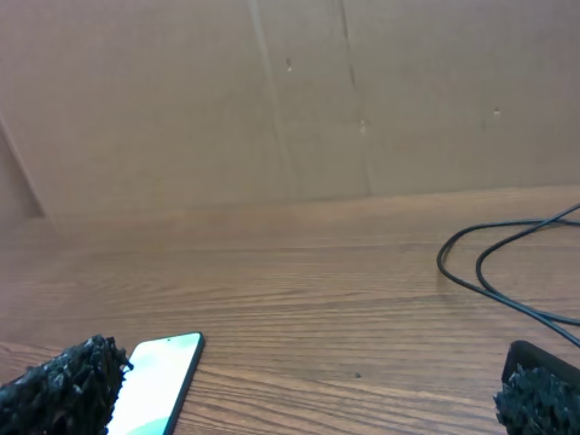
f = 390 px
Input: How far does the surface at <225, 254> lie from the point of view of this shot?
Output: approximately 0.580 metres
Input: need distance the surface at <225, 254> to the surface at <56, 405>
Output: approximately 0.508 metres
Input: whats closer to the camera the surface at <103, 278> or the surface at <169, 158>
Output: the surface at <103, 278>
Input: Estimate the camera's range to the surface at <406, 77>.
Output: approximately 0.547 metres
